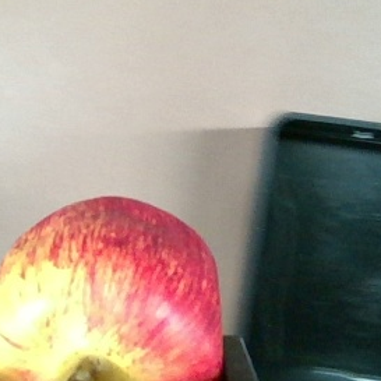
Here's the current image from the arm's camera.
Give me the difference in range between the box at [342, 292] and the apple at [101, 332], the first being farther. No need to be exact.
310 mm
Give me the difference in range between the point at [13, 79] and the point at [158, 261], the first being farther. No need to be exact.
284 mm
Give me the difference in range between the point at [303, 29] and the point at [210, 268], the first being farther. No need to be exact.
259 mm
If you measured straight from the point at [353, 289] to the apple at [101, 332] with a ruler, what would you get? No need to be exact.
345 mm
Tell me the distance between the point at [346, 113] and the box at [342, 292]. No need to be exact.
139 mm
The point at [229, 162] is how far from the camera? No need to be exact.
428 mm
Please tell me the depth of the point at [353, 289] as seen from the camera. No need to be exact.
438 mm
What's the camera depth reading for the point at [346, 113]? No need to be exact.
421 mm
